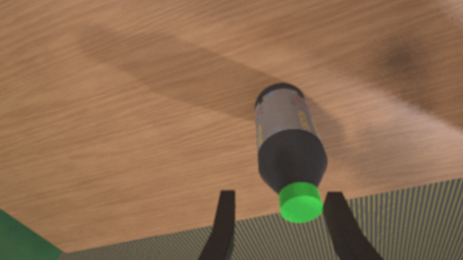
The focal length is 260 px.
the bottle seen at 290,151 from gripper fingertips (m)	0.076
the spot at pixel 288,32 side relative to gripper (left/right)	right
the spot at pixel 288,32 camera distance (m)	0.245
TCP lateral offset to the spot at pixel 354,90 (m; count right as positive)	+0.102
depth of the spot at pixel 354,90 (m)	0.283
